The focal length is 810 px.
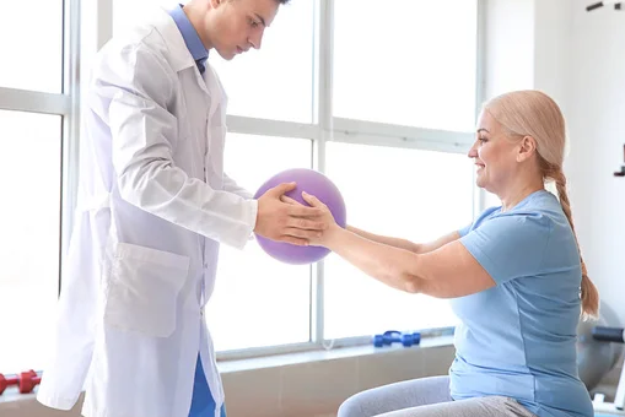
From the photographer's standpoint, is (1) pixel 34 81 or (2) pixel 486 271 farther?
(1) pixel 34 81

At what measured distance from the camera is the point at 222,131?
6.63ft

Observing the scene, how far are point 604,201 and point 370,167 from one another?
5.71 ft

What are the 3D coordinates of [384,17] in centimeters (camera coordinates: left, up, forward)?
(-42, 112, 475)

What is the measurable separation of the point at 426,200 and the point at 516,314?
327 centimetres

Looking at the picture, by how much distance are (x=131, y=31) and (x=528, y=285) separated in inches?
42.2

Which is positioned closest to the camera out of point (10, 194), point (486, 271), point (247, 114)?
point (486, 271)

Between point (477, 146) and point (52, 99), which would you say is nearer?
point (477, 146)

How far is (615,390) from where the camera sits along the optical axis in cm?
481

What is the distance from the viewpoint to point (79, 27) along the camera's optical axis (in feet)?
10.9

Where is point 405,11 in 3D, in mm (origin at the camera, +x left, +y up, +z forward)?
(-561, 1185, 4865)

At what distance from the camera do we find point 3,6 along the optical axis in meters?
3.14

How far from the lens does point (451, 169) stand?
524 cm

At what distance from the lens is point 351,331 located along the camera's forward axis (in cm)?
457

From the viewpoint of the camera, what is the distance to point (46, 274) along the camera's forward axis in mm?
3279

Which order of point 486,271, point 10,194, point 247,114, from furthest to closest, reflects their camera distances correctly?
point 247,114 > point 10,194 > point 486,271

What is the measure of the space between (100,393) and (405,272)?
0.72 metres

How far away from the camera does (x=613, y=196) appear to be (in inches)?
207

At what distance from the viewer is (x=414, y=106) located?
4.93 metres

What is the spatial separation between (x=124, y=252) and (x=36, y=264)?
1.64m

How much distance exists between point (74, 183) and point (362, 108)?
1878mm

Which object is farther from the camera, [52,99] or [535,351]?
[52,99]

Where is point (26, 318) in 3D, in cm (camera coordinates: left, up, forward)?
(113, -43, 322)
